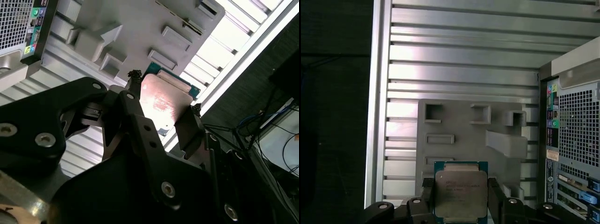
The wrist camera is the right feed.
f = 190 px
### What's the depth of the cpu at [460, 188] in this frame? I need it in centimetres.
Roughly 14.8 cm.

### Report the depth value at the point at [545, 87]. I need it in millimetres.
Roughly 384 mm.

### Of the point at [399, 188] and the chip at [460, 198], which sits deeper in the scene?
The point at [399, 188].

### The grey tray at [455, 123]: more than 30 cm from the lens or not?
Yes.

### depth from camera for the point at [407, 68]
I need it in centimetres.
Roughly 38.6 cm.

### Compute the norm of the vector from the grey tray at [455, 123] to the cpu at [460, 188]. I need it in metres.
Roughly 0.238 m.

